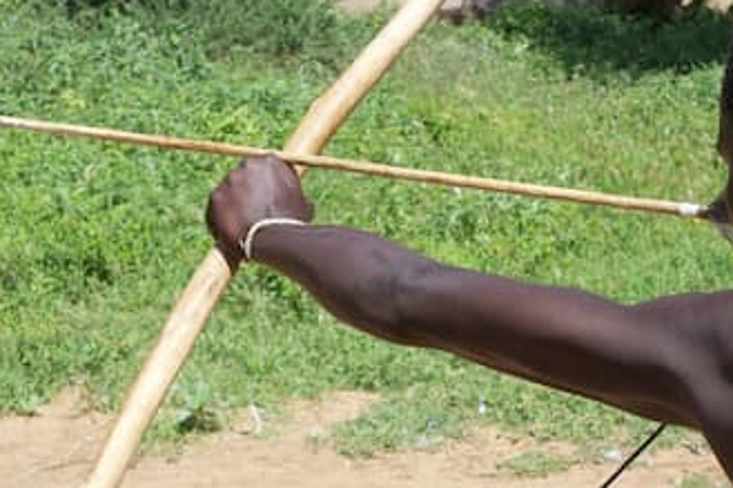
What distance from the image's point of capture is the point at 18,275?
23.8ft

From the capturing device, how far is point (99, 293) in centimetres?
722

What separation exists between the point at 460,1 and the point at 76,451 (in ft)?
29.3

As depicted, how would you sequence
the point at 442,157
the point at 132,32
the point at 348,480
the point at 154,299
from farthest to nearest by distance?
the point at 132,32
the point at 442,157
the point at 154,299
the point at 348,480

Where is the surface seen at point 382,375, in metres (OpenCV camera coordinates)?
(0.06, 0.48, 6.58)

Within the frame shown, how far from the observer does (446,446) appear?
19.9 ft

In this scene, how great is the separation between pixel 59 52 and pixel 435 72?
269 cm

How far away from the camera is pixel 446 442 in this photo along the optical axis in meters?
6.08

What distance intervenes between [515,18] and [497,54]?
1038 millimetres

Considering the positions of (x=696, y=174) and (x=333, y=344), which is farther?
(x=696, y=174)

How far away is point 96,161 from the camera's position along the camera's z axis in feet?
27.6

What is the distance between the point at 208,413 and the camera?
6.27 m

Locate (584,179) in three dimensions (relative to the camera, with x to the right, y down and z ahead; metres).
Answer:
(1.14, -0.34, 9.35)

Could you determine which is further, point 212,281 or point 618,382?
point 212,281

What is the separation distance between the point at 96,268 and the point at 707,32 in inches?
310

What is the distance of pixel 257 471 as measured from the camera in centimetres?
592

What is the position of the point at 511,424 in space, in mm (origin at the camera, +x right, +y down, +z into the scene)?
(498, 621, 6148)

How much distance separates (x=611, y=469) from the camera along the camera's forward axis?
5755mm

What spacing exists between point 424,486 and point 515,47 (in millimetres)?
7644

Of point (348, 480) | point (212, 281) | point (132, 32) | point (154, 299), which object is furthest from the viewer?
point (132, 32)

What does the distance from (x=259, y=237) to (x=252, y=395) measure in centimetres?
386

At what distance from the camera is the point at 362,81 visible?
10.5 feet

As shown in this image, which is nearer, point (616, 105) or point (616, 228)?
point (616, 228)
